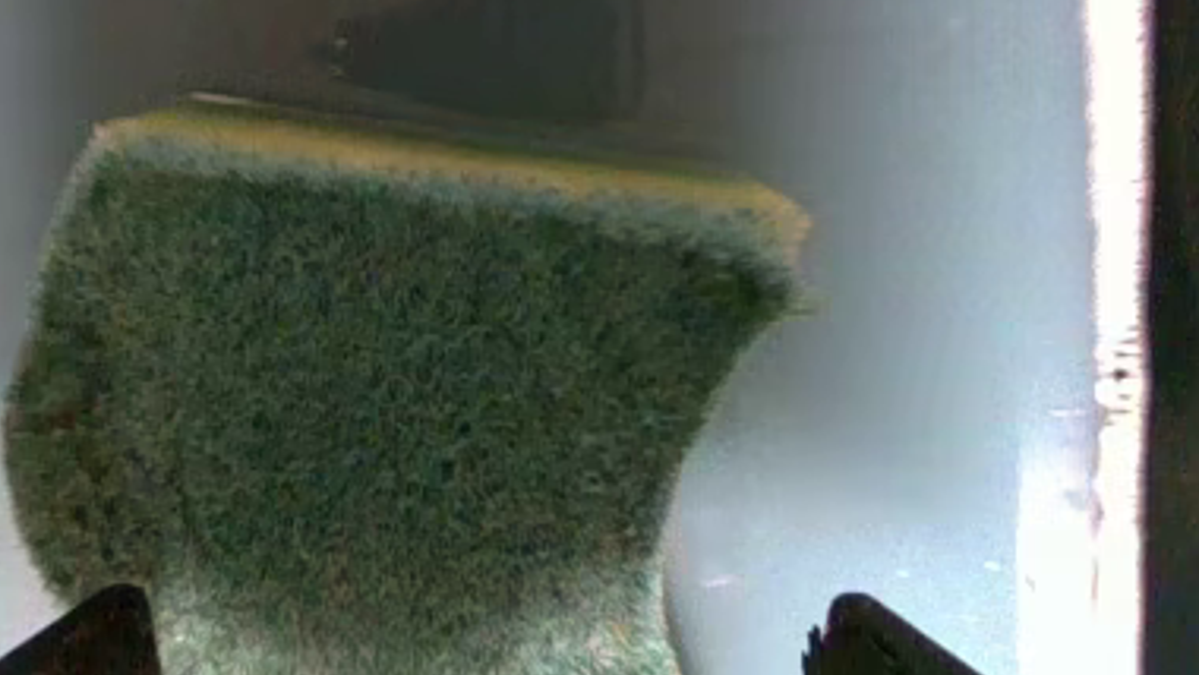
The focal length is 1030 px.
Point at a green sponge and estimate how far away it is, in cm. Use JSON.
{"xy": [402, 474], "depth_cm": 8.9}
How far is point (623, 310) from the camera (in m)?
0.09
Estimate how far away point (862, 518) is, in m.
0.12
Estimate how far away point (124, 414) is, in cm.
8.9
